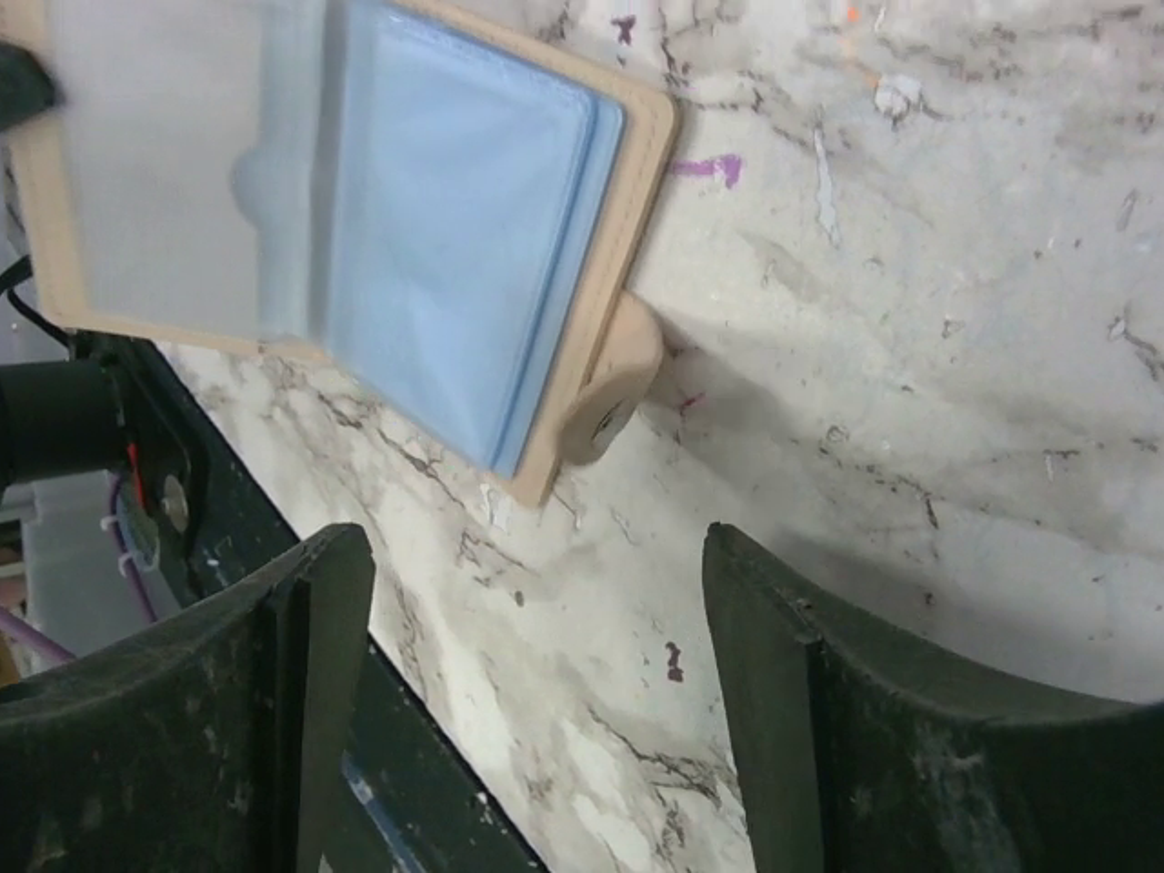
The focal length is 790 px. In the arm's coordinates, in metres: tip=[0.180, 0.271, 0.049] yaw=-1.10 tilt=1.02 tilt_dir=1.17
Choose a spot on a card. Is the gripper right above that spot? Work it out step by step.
Card: pixel (461, 219)
Spot straight below the gripper: (662, 506)
Error right in the image ~ -0.043 m
Error up in the image ~ 0.065 m
Image right, in the arm's axes = (cos(yaw), sin(yaw)) = (cos(-1.10), sin(-1.10)) = (0.454, -0.891)
Image up, in the arm's axes = (-sin(yaw), cos(yaw)) = (0.891, 0.454)
Move = error right * image right + error up * image up = -0.043 * (0.454, -0.891) + 0.065 * (0.891, 0.454) = (0.038, 0.068) m
New position = tip + move = (0.180, 0.271) + (0.038, 0.068) = (0.218, 0.339) m
Length of the move = sqrt(0.038**2 + 0.068**2) = 0.078 m
Lined up (within 0.02 m)? 0.078 >= 0.02, so no
